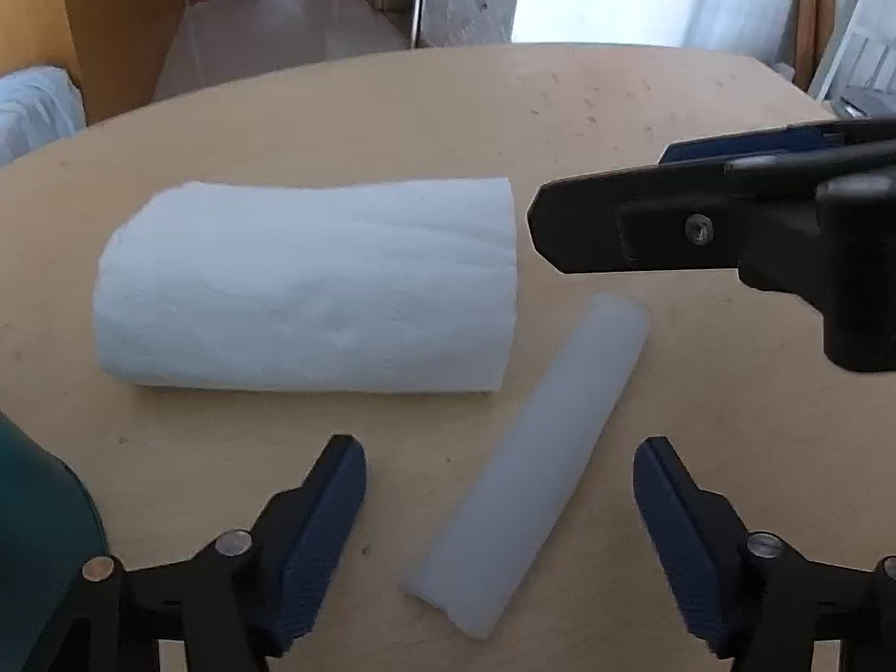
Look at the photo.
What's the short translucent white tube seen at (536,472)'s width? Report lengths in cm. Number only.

2.3

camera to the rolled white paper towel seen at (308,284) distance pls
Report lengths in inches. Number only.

4.6

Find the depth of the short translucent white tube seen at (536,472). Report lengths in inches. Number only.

4.7

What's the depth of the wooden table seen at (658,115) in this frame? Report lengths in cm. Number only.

27.2

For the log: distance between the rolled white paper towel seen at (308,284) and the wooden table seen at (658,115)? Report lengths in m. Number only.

0.238

